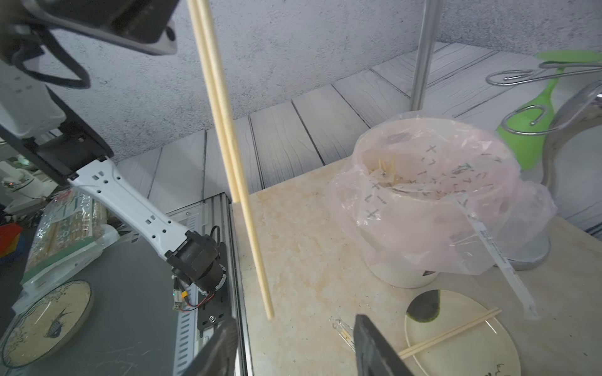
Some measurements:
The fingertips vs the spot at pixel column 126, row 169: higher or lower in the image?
Lower
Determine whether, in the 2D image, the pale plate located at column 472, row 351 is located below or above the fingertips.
Below
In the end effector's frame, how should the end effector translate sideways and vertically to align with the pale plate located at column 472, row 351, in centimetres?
Right 27 cm and down 25 cm
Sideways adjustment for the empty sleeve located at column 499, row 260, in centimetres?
Right 18 cm
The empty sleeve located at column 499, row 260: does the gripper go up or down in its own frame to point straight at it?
Down
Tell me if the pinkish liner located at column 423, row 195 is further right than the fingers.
Yes
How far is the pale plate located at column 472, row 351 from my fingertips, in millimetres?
392 mm
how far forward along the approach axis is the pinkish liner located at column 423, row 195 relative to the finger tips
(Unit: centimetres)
17 cm
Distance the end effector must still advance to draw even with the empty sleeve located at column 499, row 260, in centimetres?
9 cm
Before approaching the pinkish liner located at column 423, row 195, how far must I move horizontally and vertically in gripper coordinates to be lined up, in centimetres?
Right 15 cm and down 2 cm
